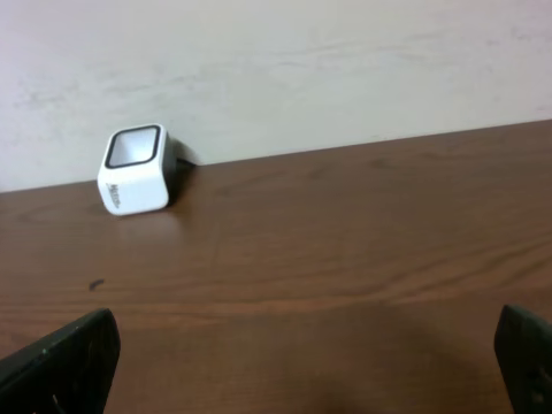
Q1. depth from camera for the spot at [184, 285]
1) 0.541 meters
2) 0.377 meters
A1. 2) 0.377 meters

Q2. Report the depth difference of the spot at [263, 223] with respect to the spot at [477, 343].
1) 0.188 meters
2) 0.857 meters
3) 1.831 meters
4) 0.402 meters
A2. 1) 0.188 meters

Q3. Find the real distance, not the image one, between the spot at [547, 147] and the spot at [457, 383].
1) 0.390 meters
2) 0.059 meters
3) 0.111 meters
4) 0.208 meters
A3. 1) 0.390 meters

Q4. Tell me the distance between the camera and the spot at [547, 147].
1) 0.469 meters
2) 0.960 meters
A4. 1) 0.469 meters

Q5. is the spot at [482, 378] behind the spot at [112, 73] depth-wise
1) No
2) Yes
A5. 1) No

